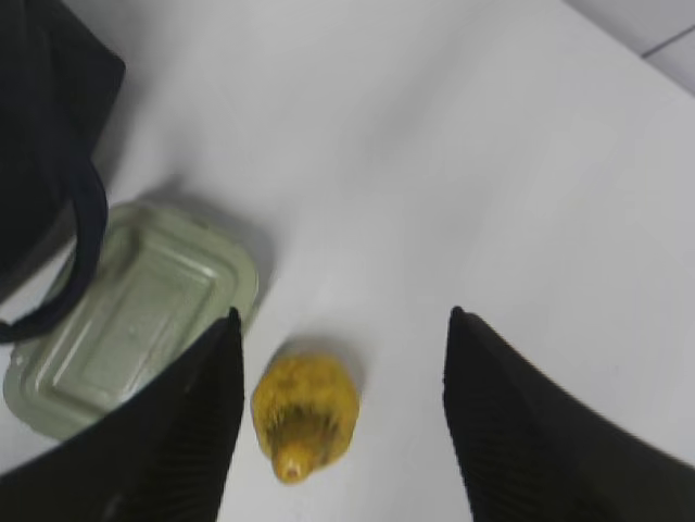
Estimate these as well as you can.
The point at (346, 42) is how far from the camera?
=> 38.1 centimetres.
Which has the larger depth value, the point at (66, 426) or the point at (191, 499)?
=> That's the point at (66, 426).
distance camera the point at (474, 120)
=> About 38.9 centimetres from the camera.
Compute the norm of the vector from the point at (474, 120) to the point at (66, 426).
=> Around 32.4 centimetres.
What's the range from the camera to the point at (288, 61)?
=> Depth: 37.5 centimetres.
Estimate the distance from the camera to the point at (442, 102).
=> It's 38.7 centimetres away.
